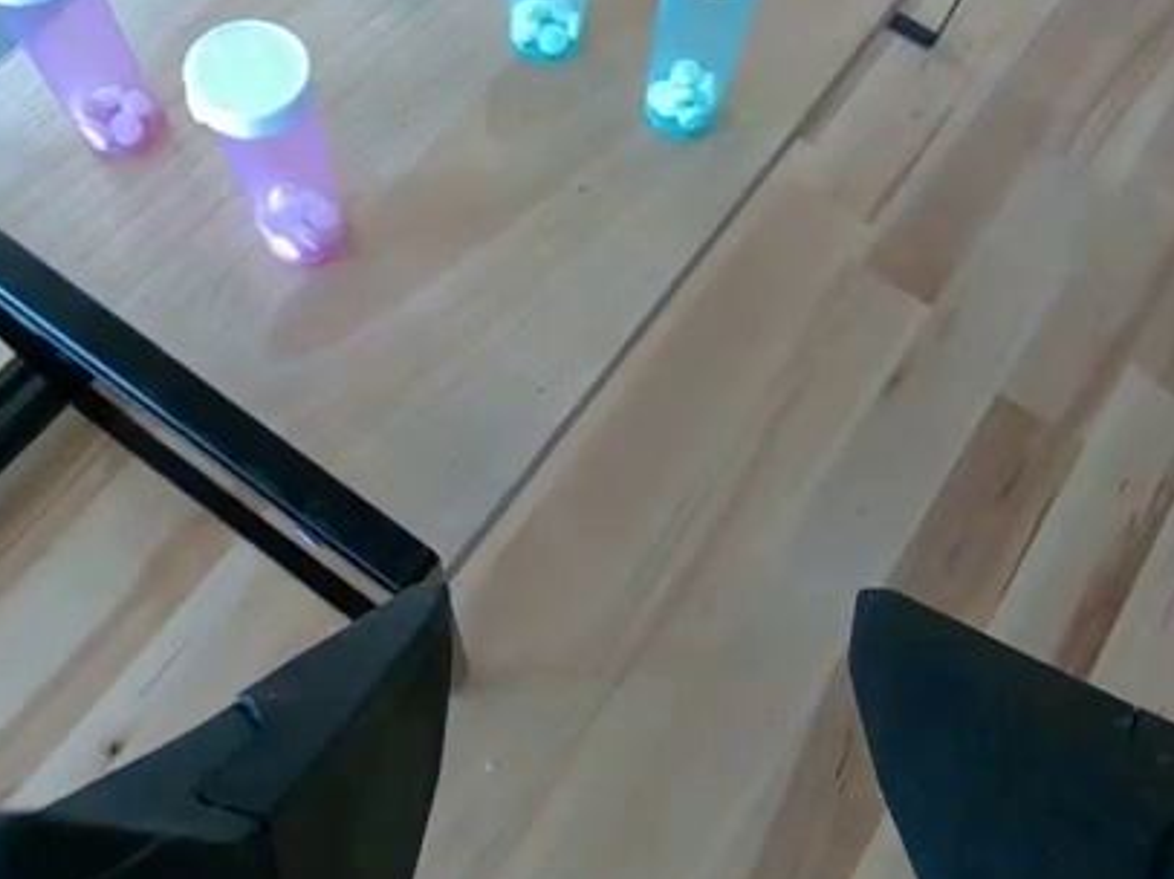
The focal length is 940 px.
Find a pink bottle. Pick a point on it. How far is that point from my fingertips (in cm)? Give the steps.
Where the fingertips would meet: at (671, 634), depth ~ 11.0 cm
Pink bottle: at (47, 30), depth ~ 21.8 cm
Ahead = object depth - fingertip depth = 21.8 - 11.0 = 10.8 cm
Right of the fingertips ~ -13.6 cm
Down from the fingertips ~ -12.3 cm
Total distance = sqrt(ahead**2 + right**2 + down**2) = sqrt(10.8**2 + (-13.6)**2 + (-12.3)**2) = 21.3 cm
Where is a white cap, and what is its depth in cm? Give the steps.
Position in the image: (247, 59)
Edge pixels: (183, 79), (307, 79)
Size in pixels = 307 - 183 = 124 px
Real size ~ 2.6 cm
Depth = focal length * real size / size in pixels = 940 * 2.6 / 124 = 19.7 cm
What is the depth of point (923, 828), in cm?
8.9
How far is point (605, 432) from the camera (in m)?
0.396
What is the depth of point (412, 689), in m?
0.086
